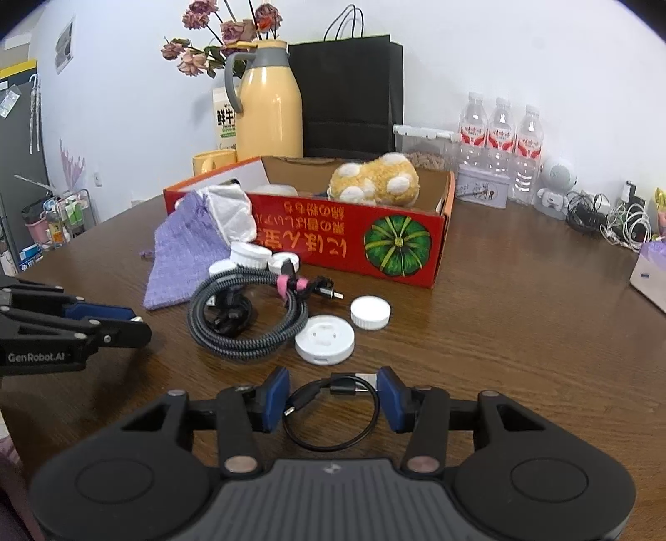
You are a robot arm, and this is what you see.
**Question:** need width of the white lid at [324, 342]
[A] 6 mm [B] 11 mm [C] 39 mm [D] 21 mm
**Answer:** C

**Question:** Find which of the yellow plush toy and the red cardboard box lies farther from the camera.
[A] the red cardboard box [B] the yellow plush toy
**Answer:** B

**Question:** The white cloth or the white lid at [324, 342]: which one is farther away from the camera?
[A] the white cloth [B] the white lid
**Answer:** A

